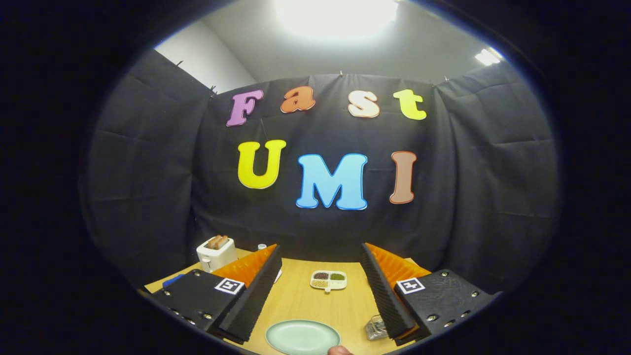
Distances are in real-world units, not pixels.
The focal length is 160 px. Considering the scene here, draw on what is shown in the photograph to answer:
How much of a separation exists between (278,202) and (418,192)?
0.81 meters

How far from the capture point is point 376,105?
0.88 metres

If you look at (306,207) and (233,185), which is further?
(233,185)

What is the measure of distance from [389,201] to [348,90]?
0.86m

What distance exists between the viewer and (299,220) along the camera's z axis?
2.888 feet

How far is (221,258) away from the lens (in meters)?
0.54

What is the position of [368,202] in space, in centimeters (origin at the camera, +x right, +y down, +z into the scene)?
(26.2, 11.4, 83.7)

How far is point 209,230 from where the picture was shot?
3.278 feet

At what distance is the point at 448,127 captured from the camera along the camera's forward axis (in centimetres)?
78.5

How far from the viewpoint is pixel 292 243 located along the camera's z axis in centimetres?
87.9

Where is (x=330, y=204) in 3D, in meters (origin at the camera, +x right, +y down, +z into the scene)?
(0.055, 0.126, 0.859)

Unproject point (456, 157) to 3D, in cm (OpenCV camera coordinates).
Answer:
(89.6, -20.3, 76.5)

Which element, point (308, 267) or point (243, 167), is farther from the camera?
point (243, 167)

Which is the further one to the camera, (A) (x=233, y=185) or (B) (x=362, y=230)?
(A) (x=233, y=185)

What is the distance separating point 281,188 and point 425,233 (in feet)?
3.03

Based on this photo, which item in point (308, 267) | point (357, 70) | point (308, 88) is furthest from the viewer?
point (357, 70)

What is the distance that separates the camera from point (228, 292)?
0.181ft

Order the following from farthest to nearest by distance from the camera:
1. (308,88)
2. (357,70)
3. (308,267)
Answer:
(357,70) → (308,88) → (308,267)

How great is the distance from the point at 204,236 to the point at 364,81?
1845mm

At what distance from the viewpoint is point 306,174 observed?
88.9 cm

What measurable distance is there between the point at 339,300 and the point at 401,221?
581 millimetres

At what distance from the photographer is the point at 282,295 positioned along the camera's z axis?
1.630 ft

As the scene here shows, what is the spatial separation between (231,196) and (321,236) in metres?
0.65
